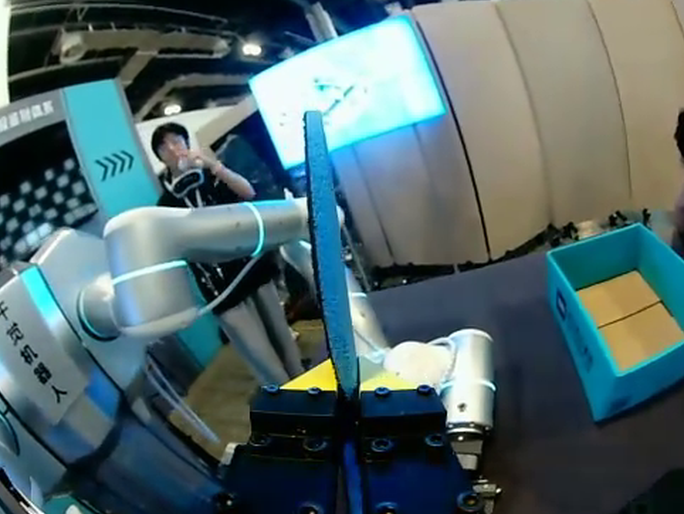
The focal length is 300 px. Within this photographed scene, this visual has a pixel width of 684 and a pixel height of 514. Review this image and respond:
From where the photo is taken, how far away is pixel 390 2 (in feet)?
11.315

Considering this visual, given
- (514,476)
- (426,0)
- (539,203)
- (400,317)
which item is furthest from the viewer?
(426,0)

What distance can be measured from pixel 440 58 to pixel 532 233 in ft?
4.587

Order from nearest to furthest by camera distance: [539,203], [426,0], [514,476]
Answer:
[514,476]
[539,203]
[426,0]

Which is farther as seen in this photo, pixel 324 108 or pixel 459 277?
pixel 324 108

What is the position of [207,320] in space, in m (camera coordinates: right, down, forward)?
(-1.249, 0.593, 2.549)

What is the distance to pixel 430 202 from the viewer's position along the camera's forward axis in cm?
190.3

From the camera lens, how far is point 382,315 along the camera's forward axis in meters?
0.875

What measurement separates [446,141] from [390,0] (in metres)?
3.840

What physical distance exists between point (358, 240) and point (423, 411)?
237.9cm

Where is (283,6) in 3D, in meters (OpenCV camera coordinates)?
(-0.970, -3.951, 3.434)

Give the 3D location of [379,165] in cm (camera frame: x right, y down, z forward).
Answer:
(25.7, -62.8, 197.4)

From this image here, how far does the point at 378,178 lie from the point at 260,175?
1.017 meters

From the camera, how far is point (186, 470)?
607mm

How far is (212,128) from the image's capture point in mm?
2375

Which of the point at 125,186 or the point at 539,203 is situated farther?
the point at 125,186

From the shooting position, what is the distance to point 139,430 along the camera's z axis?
0.533 metres

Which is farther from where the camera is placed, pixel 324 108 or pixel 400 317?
pixel 324 108

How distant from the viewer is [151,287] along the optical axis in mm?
336

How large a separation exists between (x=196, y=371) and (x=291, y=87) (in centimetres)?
234.5

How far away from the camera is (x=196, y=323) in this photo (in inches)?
95.28

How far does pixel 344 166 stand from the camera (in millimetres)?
2180

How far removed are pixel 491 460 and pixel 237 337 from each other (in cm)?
123.6
